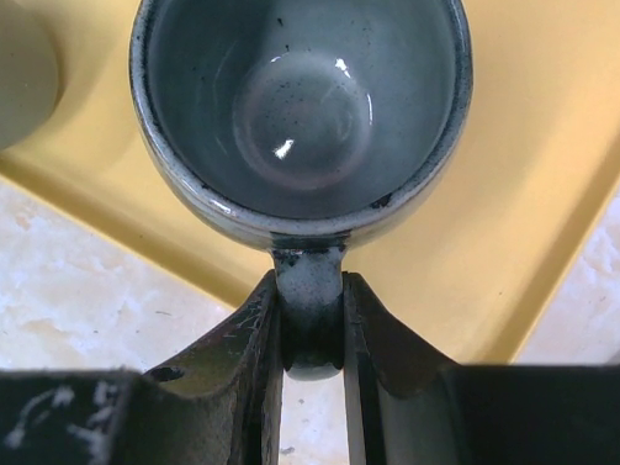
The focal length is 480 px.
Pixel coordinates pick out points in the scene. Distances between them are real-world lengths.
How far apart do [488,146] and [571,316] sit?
80 millimetres

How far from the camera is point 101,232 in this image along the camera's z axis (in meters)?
0.195

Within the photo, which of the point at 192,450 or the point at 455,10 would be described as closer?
the point at 192,450

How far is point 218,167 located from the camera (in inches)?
5.49

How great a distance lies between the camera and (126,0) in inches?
7.85

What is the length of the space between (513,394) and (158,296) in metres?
0.192

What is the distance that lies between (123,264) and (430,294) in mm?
131

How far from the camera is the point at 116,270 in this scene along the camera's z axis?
8.28 inches

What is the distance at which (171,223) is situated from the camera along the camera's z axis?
0.205m

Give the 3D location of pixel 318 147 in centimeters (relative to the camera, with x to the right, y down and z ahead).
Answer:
(0.3, -2.6, 14.8)

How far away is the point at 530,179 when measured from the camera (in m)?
0.194

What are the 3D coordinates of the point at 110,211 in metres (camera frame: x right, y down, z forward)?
(-0.084, -0.009, 0.206)

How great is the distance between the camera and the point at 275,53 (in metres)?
0.145

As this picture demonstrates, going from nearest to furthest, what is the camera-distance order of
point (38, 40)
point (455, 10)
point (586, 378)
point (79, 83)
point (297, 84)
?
point (586, 378), point (455, 10), point (297, 84), point (38, 40), point (79, 83)

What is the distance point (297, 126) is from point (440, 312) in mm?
103

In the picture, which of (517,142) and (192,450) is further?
(517,142)

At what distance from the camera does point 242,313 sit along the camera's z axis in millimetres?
112

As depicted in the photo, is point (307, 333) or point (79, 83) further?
point (79, 83)

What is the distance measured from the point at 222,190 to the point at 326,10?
0.059 metres

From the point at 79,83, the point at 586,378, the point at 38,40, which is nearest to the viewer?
the point at 586,378

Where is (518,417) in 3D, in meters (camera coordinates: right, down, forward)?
(0.015, 0.013, 0.035)

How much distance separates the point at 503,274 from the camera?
0.198 metres

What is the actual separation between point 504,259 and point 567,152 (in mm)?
51
